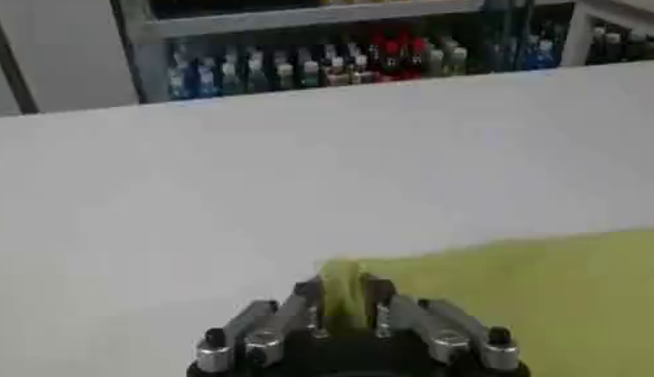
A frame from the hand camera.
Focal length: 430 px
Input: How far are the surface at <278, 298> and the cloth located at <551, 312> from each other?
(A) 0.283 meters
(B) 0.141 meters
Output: B
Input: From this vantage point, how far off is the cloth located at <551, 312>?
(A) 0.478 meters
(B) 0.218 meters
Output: B
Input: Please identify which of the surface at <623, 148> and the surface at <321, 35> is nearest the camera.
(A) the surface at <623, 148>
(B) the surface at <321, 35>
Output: A
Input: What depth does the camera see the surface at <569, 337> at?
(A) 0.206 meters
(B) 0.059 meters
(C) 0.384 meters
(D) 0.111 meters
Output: A
